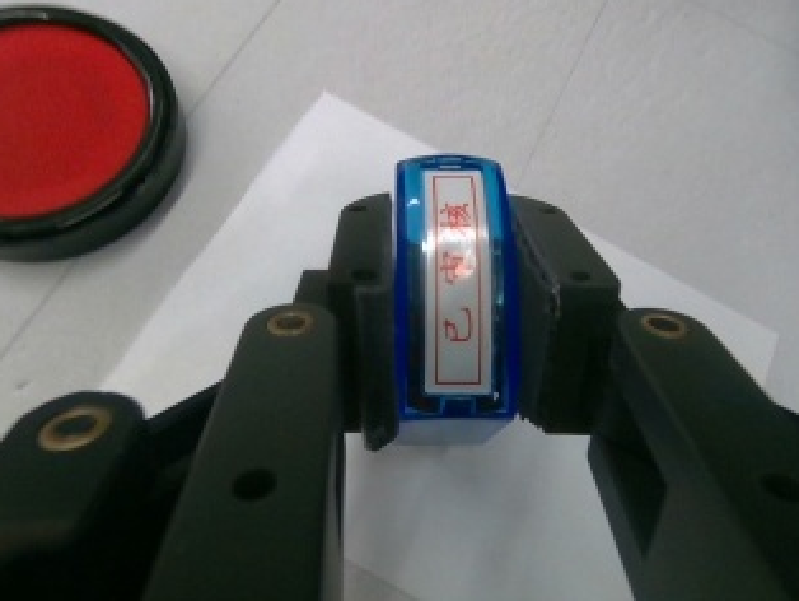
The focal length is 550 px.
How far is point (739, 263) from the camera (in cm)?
16.2
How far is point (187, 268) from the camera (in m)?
0.141
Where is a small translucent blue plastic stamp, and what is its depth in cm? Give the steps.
Pixel: (456, 263)
Endpoints: (456, 156), (456, 439)
Size in pixels = 439 - 156 = 283 px
Actual size ≈ 5.6 cm
Depth = focal length · actual size / size in pixels = 550 · 5.6 / 283 = 10.9 cm
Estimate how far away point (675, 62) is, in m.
0.183
